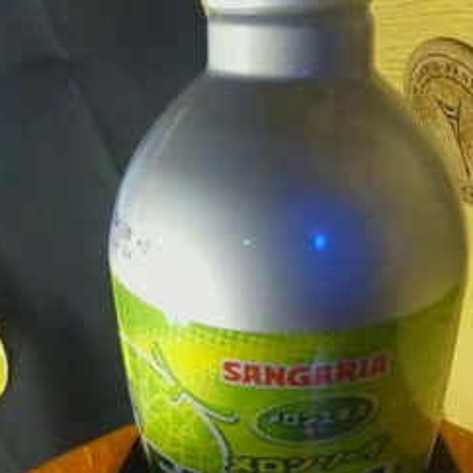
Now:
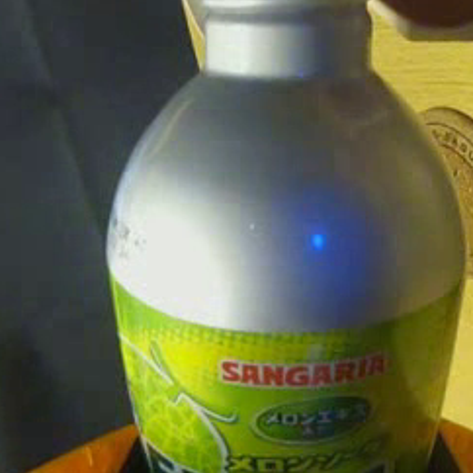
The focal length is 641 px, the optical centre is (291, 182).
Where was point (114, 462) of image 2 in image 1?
on the gripper
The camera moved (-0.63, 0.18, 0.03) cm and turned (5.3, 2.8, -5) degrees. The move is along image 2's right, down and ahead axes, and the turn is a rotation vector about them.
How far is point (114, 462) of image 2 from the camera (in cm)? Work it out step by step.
Same point in image 1: it moves with the camera, so can't triangulate
Depth by eye ≈ 12.1 cm
